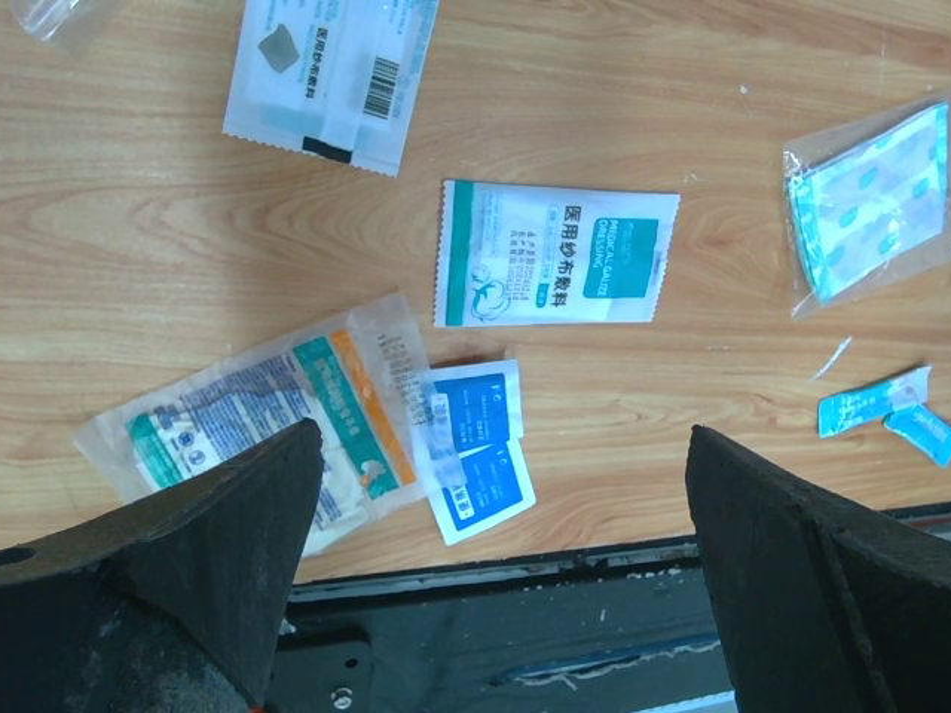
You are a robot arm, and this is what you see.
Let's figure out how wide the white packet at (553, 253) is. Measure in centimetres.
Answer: 5.7 centimetres
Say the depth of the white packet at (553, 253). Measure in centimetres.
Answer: 26.7 centimetres
